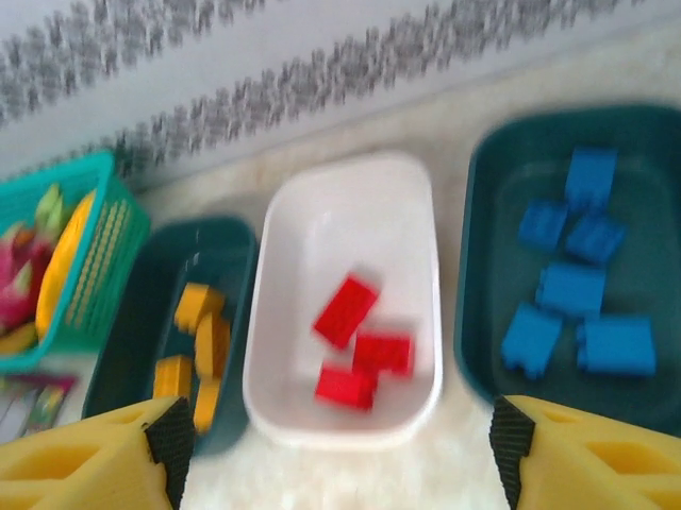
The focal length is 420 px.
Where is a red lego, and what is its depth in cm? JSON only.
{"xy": [348, 307], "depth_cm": 37.9}
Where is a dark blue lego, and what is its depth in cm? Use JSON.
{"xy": [615, 345], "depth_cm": 27.8}
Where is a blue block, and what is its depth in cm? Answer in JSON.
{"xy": [533, 334], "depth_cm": 30.1}
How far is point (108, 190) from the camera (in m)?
0.491
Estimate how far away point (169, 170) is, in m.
0.583
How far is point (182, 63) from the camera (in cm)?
43.2
